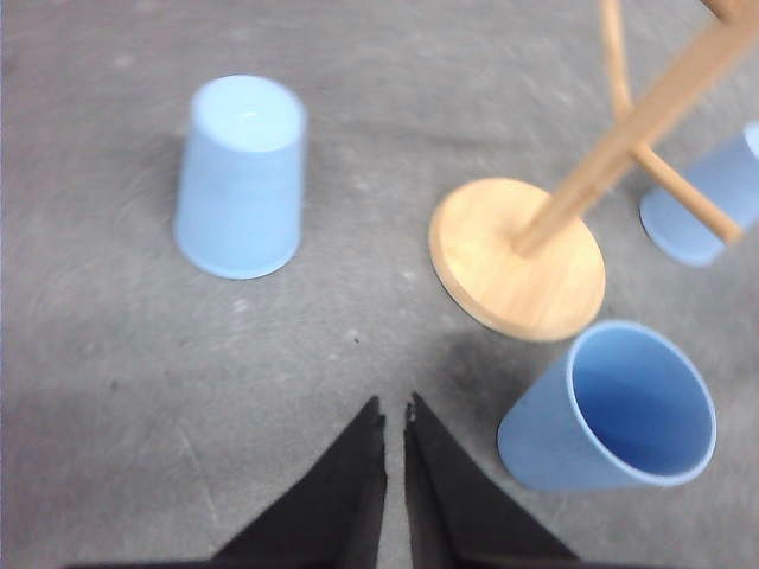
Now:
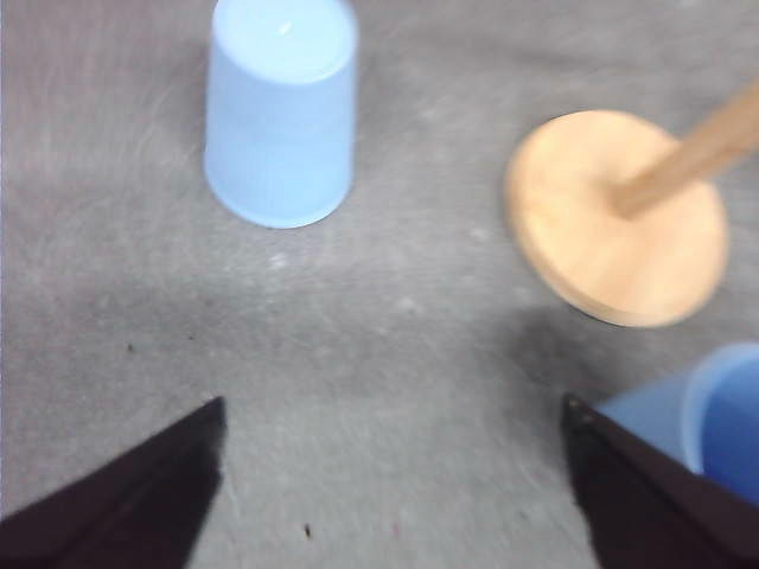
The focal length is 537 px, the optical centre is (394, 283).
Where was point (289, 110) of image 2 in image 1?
[250, 177]
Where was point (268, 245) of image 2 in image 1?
[232, 293]
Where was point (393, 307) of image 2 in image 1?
[341, 338]
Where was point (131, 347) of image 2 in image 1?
[114, 384]
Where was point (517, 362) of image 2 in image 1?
[449, 377]
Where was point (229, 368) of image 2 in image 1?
[202, 395]
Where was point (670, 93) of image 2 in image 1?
[553, 163]
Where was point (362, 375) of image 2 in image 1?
[318, 395]
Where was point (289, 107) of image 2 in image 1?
[250, 174]
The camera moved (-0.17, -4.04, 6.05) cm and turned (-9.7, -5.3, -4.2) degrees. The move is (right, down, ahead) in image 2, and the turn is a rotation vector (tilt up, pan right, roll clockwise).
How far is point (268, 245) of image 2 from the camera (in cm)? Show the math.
Match in image 1: (232, 293)
Lens distortion: small
Without the rotation = (232, 293) rotated by (9.7, 5.3, 4.2) degrees = (286, 192)
Disparity in y = 192 - 245 = -53 px
Pixels from centre = 192 - 283 = -91 px
Depth = (focal length * move down - pixels from centre * move ahead) / disparity = (537 * (-4.04) - (-91) * 6.05) / (-53) = (-2169.48 - (-550.55)) / (-53) = -1618.93 / (-53) = 30.5 cm
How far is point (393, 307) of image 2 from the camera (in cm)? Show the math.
Match in image 1: (341, 338)
Lens distortion: small
Without the rotation = (341, 338) rotated by (9.7, 5.3, 4.2) degrees = (390, 245)
Disparity in y = 245 - 307 = -62 px
Pixels from centre = 245 - 283 = -38 px
Depth = (focal length * move down - pixels from centre * move ahead) / disparity = (537 * (-4.04) - (-38) * 6.05) / (-62) = (-2169.48 - (-229.9)) / (-62) = -1939.58 / (-62) = 31.3 cm
